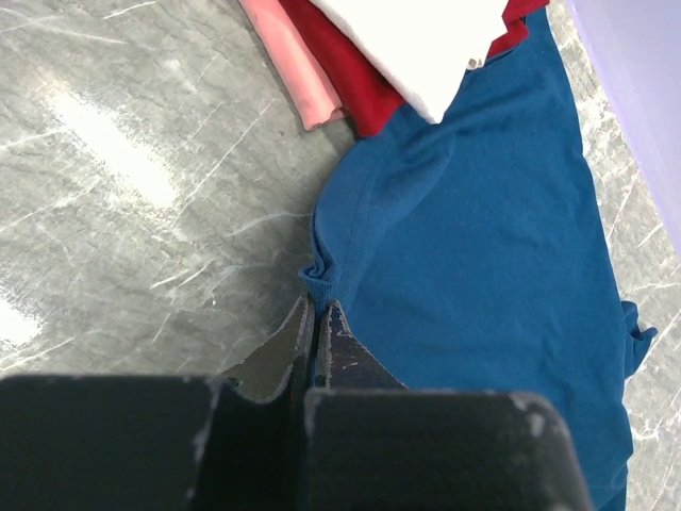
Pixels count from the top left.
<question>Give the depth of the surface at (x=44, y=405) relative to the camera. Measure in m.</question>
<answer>0.032 metres</answer>
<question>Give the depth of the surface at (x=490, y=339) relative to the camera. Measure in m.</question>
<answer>0.388 metres</answer>
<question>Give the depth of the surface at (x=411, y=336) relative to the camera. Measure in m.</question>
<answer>0.346 metres</answer>
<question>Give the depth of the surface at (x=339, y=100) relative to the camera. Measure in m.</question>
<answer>0.268 metres</answer>
